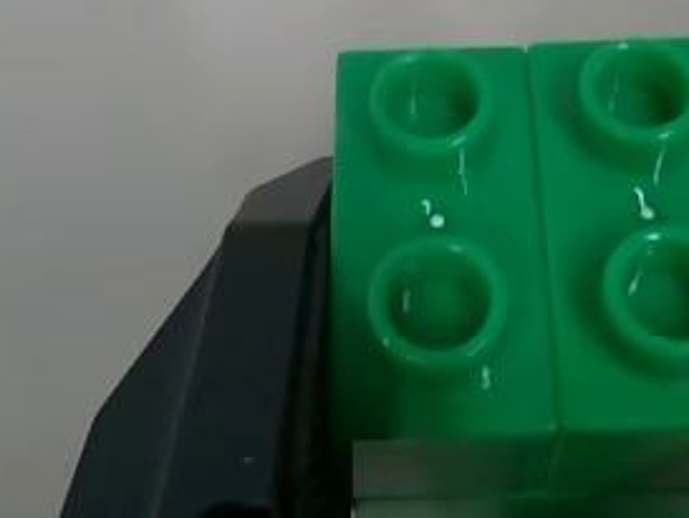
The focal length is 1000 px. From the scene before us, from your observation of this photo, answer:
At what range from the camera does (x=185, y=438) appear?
63mm

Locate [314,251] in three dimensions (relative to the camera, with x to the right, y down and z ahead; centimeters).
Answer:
(-0.2, -0.1, 7.6)

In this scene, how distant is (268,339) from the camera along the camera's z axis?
0.066 metres

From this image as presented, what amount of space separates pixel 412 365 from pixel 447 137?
0.058ft

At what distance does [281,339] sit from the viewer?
0.066 metres

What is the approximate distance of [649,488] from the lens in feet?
0.271

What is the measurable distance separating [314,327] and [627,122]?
0.031 metres

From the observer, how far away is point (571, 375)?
70mm

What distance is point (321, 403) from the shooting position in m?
0.070

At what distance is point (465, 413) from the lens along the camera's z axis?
70mm

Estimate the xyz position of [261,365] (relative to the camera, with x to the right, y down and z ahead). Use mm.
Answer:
(-5, 7, 65)

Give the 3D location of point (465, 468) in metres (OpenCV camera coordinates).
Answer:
(0.009, 0.016, 0.077)

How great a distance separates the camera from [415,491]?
8.3cm

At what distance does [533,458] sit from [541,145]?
0.024 m

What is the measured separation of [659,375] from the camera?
0.226ft

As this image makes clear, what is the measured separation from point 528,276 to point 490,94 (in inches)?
0.57

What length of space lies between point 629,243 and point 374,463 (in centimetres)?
2.5
